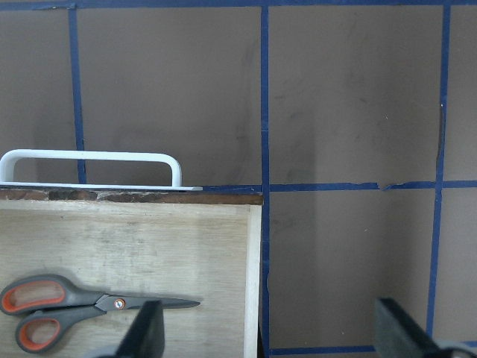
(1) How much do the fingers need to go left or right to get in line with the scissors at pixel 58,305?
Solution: 0.198 meters to the left
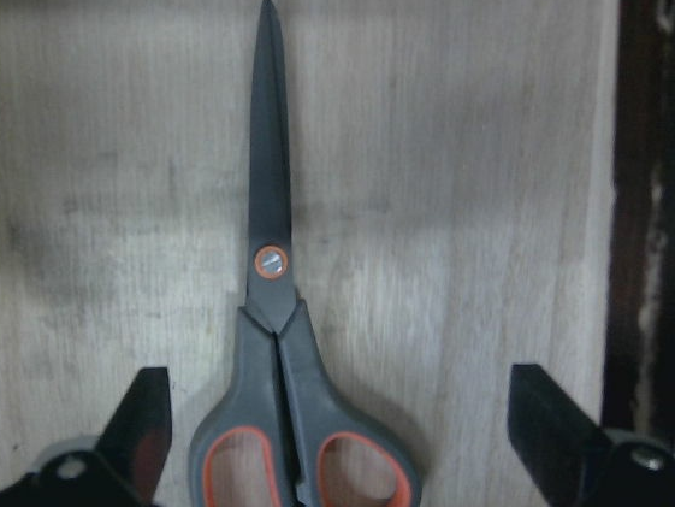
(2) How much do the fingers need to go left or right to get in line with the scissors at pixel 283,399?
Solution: 0.016 meters to the left
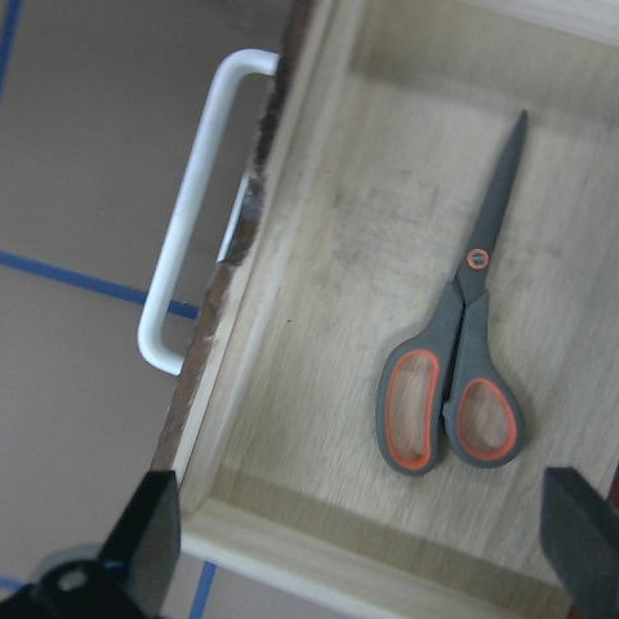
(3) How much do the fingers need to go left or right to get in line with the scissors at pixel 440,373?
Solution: 0.055 meters to the right
